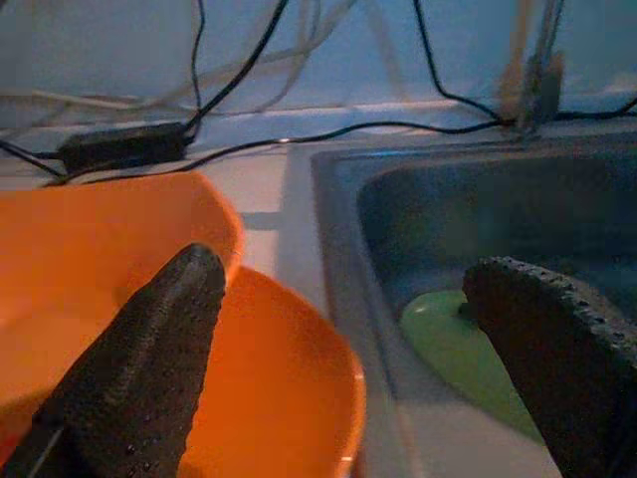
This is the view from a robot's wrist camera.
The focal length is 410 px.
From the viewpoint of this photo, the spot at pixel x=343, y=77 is 48.0cm away.
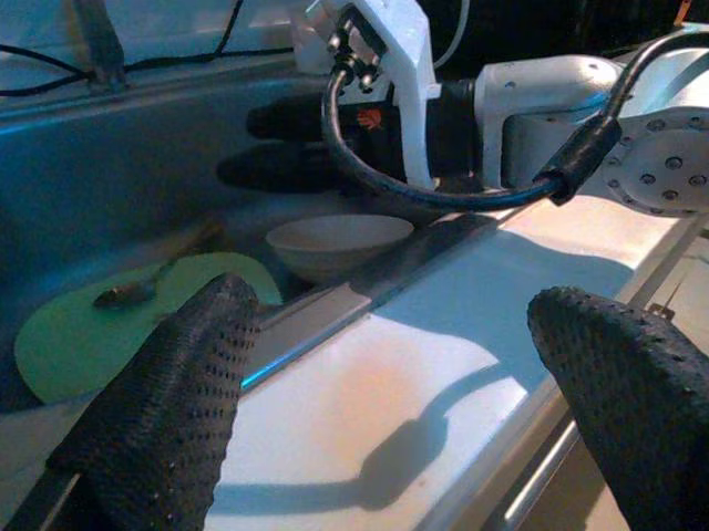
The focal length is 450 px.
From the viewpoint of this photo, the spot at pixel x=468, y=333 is 18.3cm away.
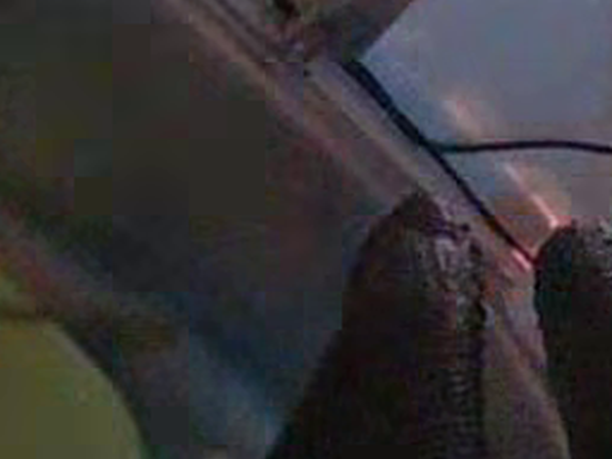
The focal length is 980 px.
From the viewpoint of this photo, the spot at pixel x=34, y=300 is 50.8cm away.
